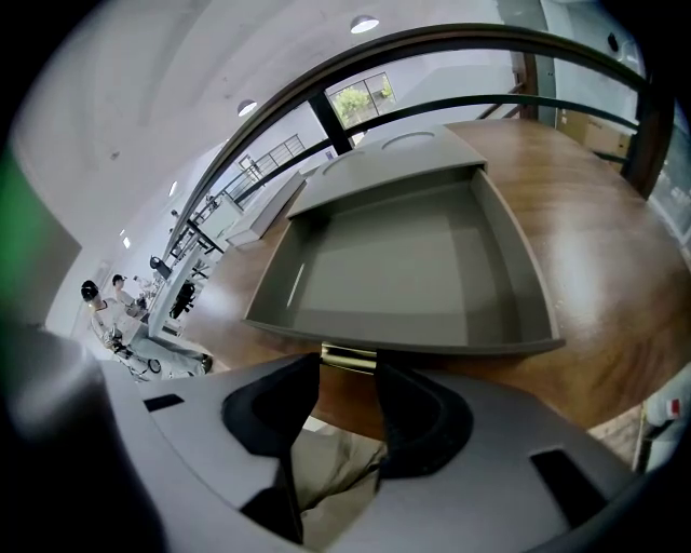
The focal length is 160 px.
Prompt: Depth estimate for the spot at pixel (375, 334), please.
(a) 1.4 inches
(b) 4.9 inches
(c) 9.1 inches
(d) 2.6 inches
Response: b

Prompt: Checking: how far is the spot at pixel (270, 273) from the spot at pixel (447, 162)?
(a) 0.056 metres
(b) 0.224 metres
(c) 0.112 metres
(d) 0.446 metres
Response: b

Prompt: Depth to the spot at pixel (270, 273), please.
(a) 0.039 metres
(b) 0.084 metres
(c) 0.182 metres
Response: c

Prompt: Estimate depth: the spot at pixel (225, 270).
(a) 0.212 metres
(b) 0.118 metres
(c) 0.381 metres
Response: c

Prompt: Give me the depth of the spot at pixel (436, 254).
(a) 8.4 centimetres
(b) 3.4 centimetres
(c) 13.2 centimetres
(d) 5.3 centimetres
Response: c

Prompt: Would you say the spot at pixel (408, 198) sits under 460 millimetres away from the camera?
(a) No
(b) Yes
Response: b

